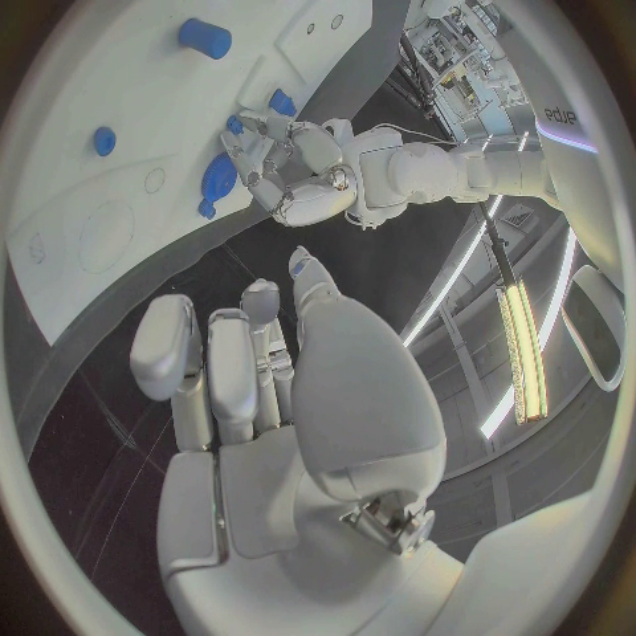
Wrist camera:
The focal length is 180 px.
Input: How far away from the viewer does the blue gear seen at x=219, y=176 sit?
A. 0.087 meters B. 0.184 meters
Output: B
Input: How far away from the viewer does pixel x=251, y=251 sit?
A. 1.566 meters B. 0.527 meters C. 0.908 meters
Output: C
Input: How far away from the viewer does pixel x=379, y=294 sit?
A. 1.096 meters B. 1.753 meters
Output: A
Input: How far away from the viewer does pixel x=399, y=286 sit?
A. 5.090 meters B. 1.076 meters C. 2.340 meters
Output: B
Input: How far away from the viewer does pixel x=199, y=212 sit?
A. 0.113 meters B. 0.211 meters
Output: B
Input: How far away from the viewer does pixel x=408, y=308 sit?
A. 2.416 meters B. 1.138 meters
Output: B
